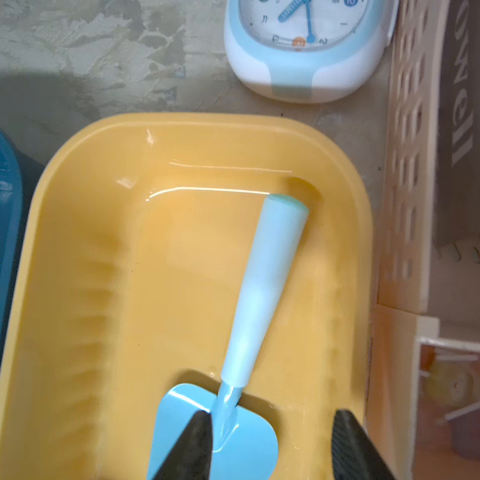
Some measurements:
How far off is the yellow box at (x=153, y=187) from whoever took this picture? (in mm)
around 218 millimetres
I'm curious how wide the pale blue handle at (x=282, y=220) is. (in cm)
around 2.2 centimetres
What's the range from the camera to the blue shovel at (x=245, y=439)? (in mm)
around 190 millimetres
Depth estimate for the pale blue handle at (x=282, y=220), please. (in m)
around 0.181 metres
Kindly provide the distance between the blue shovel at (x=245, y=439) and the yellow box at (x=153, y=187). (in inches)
around 6.1 inches
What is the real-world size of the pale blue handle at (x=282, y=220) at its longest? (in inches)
around 4.1 inches
